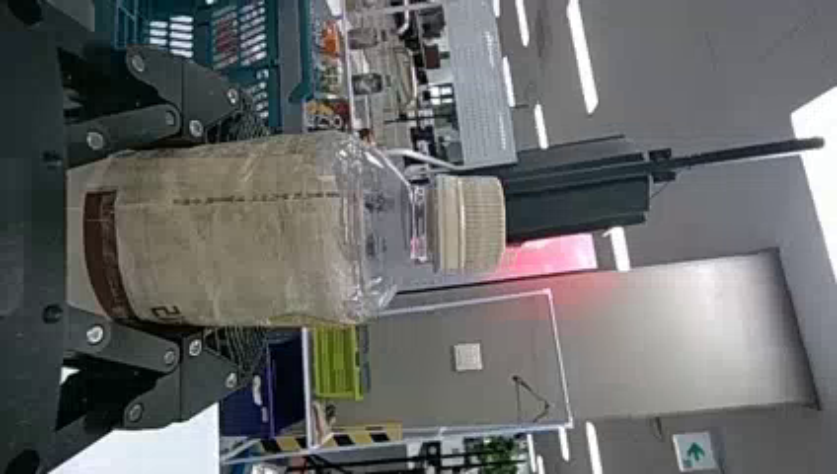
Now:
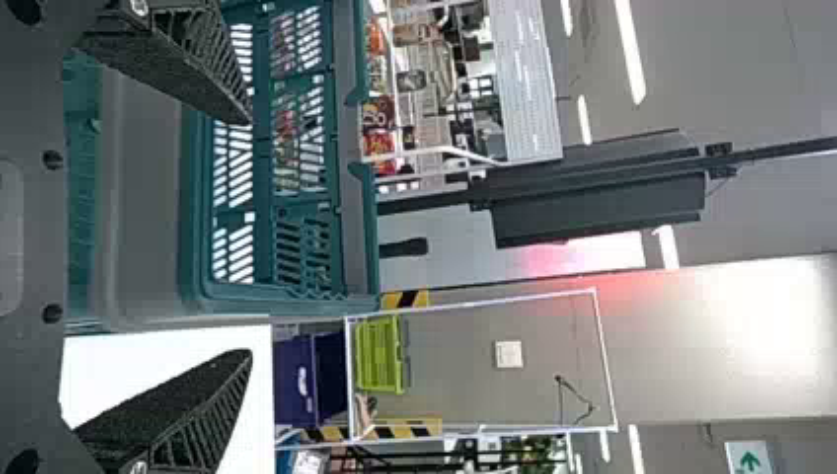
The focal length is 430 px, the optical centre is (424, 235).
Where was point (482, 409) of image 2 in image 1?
[443, 412]
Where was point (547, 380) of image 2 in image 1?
[505, 380]
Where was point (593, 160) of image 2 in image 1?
[547, 165]
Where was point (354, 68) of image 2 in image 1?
[299, 64]
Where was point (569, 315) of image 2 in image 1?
[526, 316]
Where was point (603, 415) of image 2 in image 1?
[558, 413]
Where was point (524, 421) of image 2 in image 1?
[483, 422]
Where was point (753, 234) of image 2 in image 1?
[695, 236]
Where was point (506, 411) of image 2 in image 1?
[466, 413]
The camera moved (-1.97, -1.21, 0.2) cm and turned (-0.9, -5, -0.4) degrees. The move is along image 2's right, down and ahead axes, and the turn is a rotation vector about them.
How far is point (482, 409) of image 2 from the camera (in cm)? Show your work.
In image 1: (443, 412)
Lens distortion: small
Corrected for the turn = (443, 412) rotated by (0.9, 5, 0.4) degrees = (479, 406)
Parallax in x = 479 - 482 = -3 px, too small to triangulate
Depth ~ 205.7 cm
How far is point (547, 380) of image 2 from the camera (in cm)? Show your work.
In image 1: (505, 380)
Lens distortion: small
Corrected for the turn = (505, 380) rotated by (0.9, 5, 0.4) degrees = (543, 376)
Parallax in x = 543 - 547 = -4 px, too small to triangulate
Depth ~ 202.1 cm
